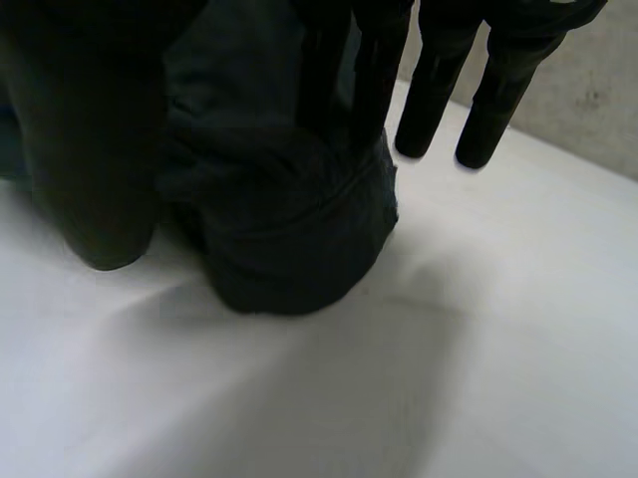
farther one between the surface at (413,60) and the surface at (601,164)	the surface at (413,60)
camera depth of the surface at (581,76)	515 mm
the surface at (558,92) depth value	536 mm
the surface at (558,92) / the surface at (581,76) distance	30 mm
